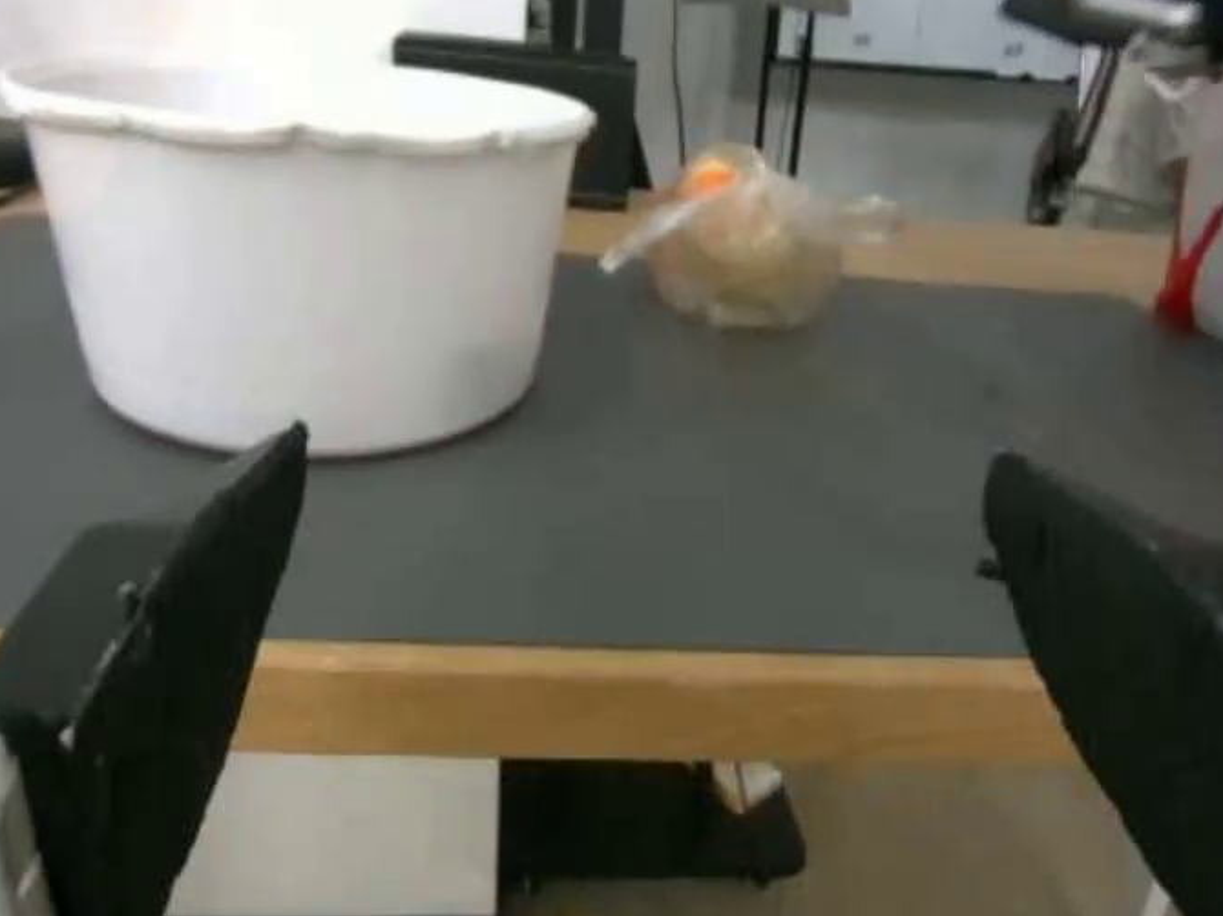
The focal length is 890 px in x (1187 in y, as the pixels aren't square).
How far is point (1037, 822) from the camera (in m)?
1.442
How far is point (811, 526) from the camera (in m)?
0.313
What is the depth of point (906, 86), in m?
3.118
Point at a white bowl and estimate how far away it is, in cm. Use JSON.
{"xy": [322, 247], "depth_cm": 28.1}
